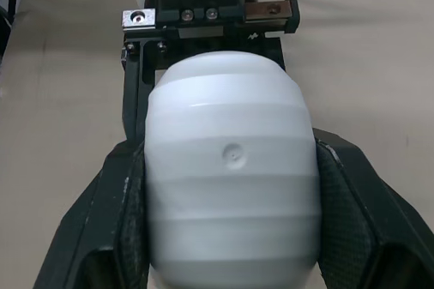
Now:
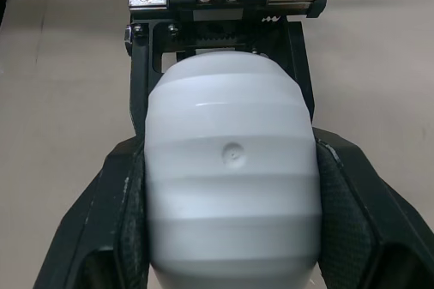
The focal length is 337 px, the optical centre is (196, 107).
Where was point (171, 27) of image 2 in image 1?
[160, 45]
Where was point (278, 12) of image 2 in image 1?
[257, 29]
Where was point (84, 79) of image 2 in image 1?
[83, 96]
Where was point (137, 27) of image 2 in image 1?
[130, 46]
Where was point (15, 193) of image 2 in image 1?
[16, 204]
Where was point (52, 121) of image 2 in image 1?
[53, 136]
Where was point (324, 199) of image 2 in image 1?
on the gripper
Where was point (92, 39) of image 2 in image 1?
[91, 59]
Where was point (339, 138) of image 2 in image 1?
on the gripper
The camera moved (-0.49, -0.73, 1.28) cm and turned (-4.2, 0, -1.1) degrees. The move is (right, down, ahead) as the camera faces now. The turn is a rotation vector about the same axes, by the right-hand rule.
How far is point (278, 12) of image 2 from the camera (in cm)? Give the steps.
In image 1: (257, 29)
Lens distortion: small
With the camera's turn undone = (257, 29) rotated by (4.2, 0, 1.1) degrees = (260, 4)
Disparity in x = 260 − 278 = -18 px
Pixels from centre = 260 − 196 = 64 px
Depth = (focal length × move right − pixels from centre × move ahead) / disparity = (337 × (-0.49) − 64 × 1.28) / (-18) = (-165.13 − 81.92) / (-18) = -247.05 / (-18) = 13.7 cm
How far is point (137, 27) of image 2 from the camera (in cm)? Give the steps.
In image 1: (130, 46)
Lens distortion: small
With the camera's turn undone = (130, 46) rotated by (4.2, 0, 1.1) degrees = (130, 19)
Disparity in y = 19 − 27 = -8 px, too small to triangulate
Estimated depth ≈ 13.5 cm
